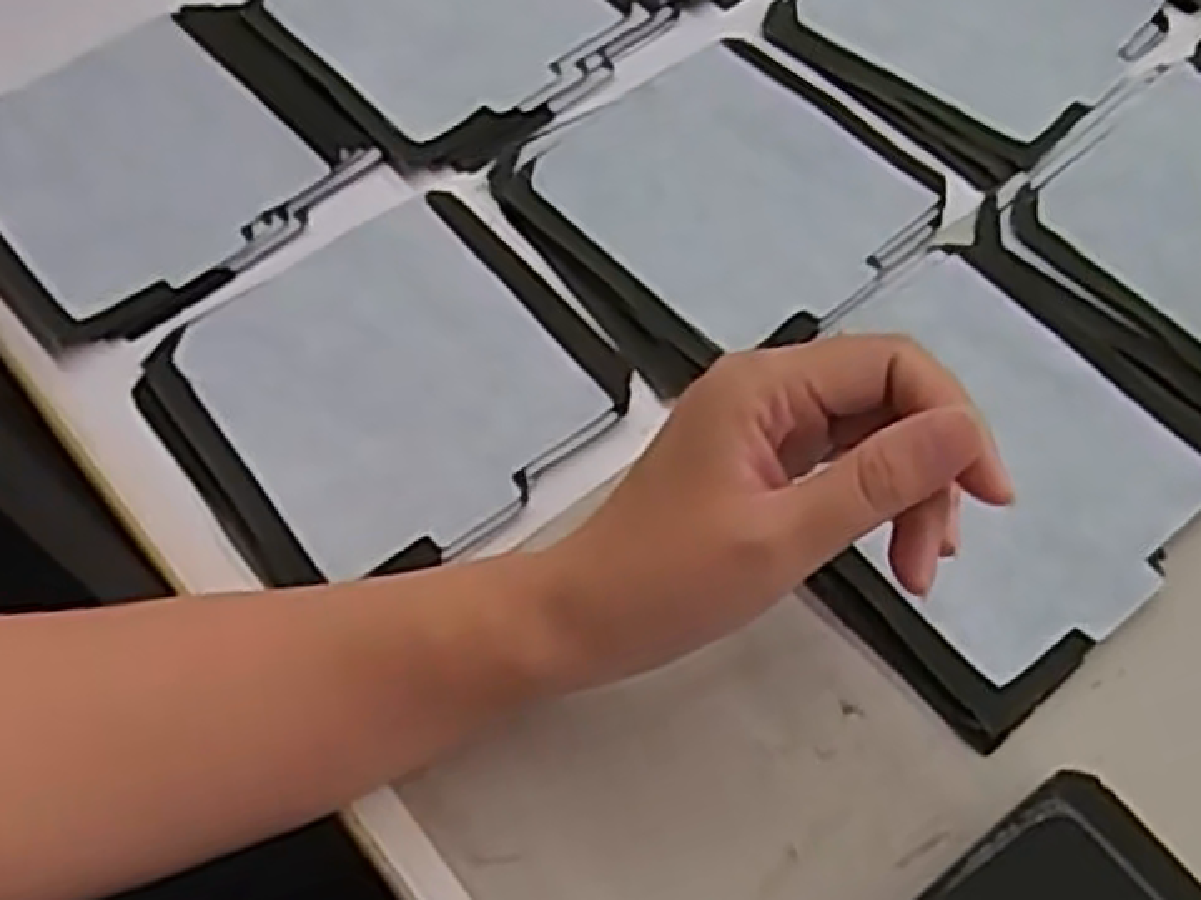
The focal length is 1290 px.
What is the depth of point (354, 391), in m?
0.43
